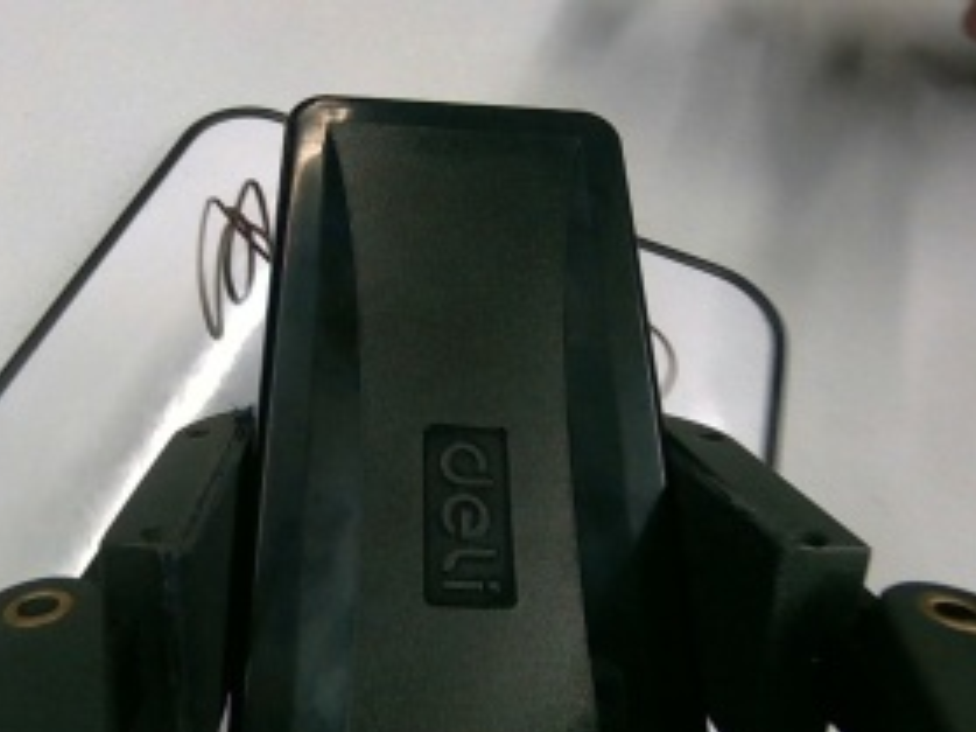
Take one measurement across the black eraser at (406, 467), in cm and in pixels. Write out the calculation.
True size ≈ 4.2 cm
Endpoints: (264, 467), (662, 467)
Size in pixels = 662 - 264 = 398 px
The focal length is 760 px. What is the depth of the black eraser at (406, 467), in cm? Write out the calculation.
Distance = focal length × true size / size in pixels = 760 × 4.2 / 398 = 8.0 cm
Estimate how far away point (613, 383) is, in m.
0.084
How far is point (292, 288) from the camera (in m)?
0.086
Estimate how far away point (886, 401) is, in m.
0.188
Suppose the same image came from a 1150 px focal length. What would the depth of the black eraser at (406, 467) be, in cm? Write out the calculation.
Distance = focal length × true size / size in pixels = 1150 × 4.2 / 398 = 12.1 cm
